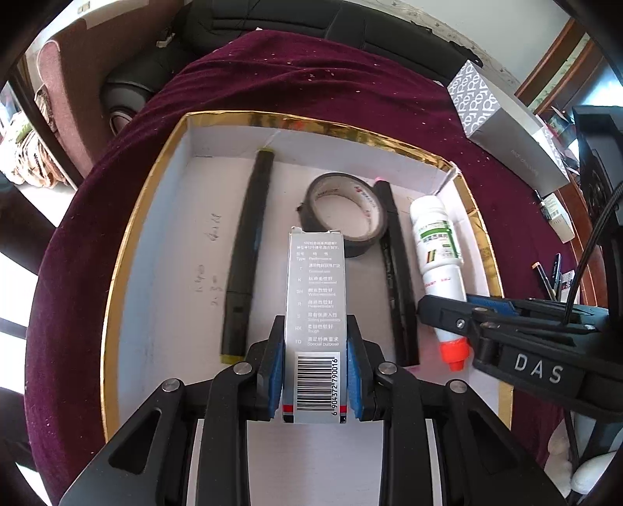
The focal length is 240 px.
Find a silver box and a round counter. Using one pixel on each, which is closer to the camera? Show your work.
Silver box: pixel (316, 311), depth ≈ 10.1 cm
Round counter: pixel (350, 78), depth ≈ 26.6 cm
Comparison: 10.1 < 26.6
Closer: silver box
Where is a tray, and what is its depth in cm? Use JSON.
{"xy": [129, 249], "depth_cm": 8.6}
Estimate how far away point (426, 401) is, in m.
0.06
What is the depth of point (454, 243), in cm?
14.2
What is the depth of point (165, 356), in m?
0.10
